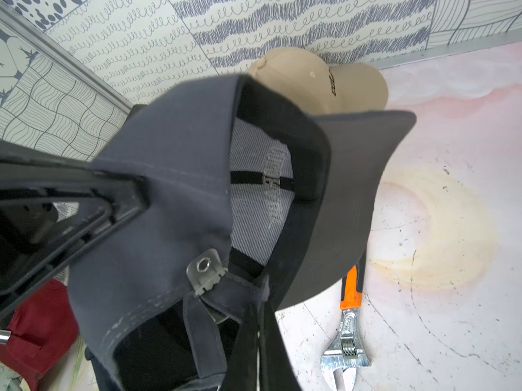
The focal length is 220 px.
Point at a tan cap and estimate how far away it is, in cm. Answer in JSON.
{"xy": [344, 88], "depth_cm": 40.1}
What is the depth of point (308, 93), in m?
0.312
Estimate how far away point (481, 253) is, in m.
0.247
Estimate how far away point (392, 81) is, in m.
0.369
